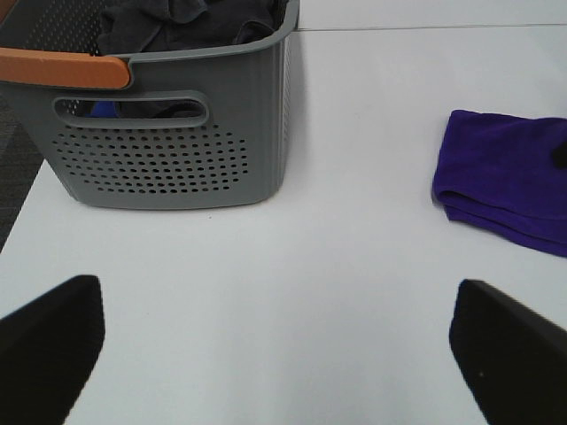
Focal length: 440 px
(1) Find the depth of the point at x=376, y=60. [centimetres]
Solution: It's roughly 62.1 cm from the lens.
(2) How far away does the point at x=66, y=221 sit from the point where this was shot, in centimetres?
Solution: It's roughly 46.0 cm from the lens.
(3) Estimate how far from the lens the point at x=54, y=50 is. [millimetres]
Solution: Around 457 mm.
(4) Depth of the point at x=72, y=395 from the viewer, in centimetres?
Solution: The point at x=72, y=395 sits about 10.5 cm away.
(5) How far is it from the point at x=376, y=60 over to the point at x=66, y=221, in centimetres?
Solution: Estimated: 44.9 cm.
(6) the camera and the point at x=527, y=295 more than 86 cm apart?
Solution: No
